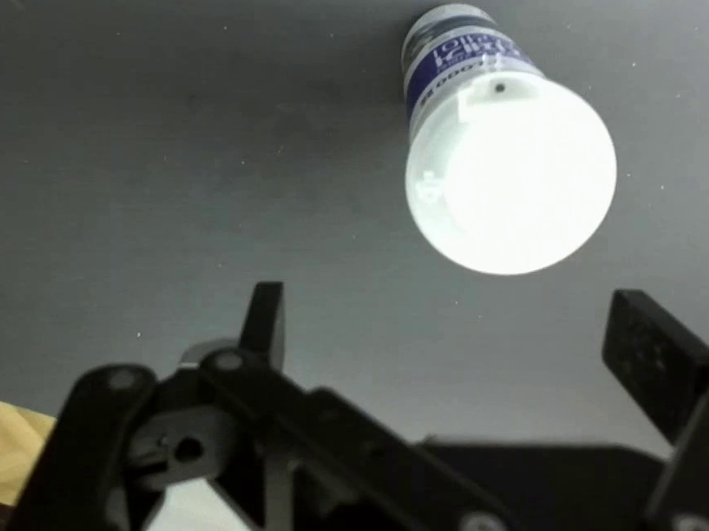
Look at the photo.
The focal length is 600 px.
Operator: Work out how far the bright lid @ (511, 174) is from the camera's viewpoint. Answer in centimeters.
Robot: About 17.4 cm
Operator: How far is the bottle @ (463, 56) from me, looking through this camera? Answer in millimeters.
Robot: About 239 mm
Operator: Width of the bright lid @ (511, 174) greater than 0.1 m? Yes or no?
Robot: No
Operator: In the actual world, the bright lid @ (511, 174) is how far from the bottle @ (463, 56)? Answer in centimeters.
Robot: About 8.4 cm
